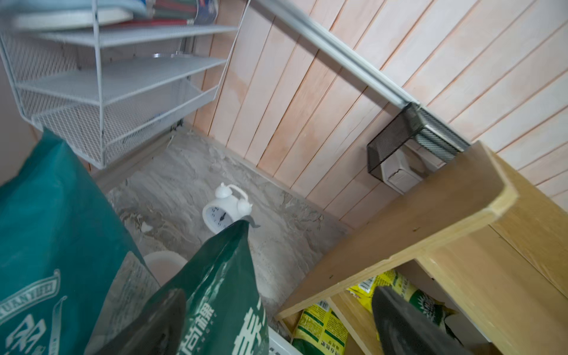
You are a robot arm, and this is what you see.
What depth does the camera see the teal-and-orange fertilizer bag located at (80, 285) at? Answer in a sentence.
Along the camera's viewing axis, the teal-and-orange fertilizer bag located at (80, 285) is 124 millimeters out.
My fingers vs the white alarm clock located at (227, 209): how far apart, left to right? Answer in a sentence.
In the left-right direction, the white alarm clock located at (227, 209) is displaced from the claw by 104 millimeters to the left.
How far forward along the approach axis does the white alarm clock located at (227, 209) sit relative to the gripper's fingertips? Answer in a sentence.
Along where the gripper points, the separation between its tips and the white alarm clock located at (227, 209) is 270 millimeters.
how far left or right do the fingers have to go to be in line with the teal-and-orange fertilizer bag located at (80, 285)
Answer in a sentence.
The lateral shift required before the jaws line up with the teal-and-orange fertilizer bag located at (80, 285) is 125 millimeters to the left.
